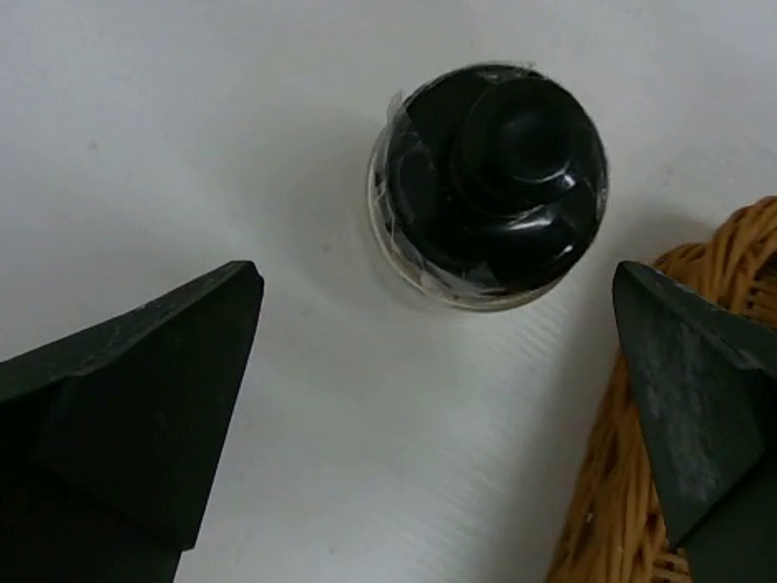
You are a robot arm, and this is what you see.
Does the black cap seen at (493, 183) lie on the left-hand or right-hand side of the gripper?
Right, I think.
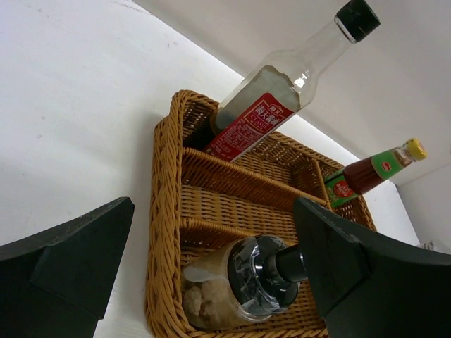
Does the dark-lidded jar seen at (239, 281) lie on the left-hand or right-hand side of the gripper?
Right, I think.
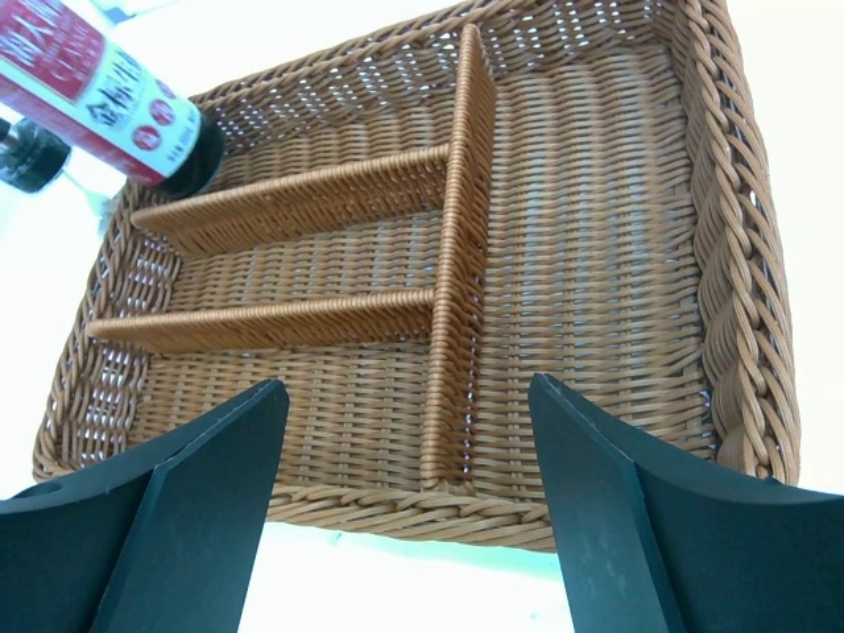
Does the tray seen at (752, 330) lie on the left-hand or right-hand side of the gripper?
Right, I think.
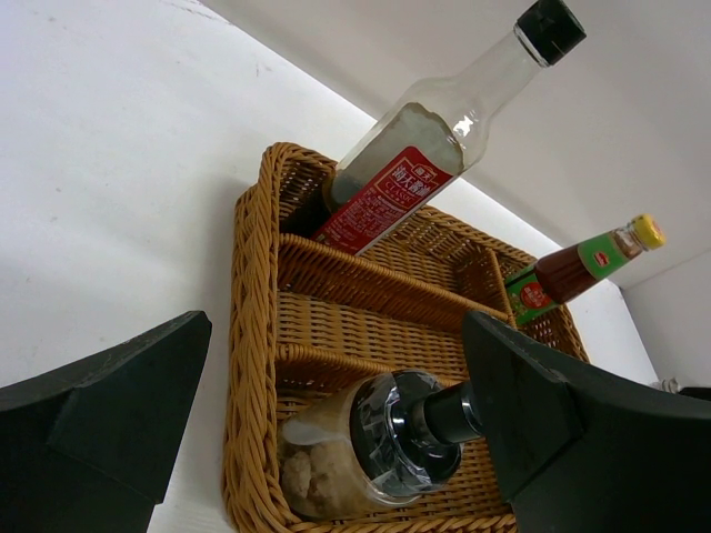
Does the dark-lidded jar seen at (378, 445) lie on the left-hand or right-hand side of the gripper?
Right, I think.
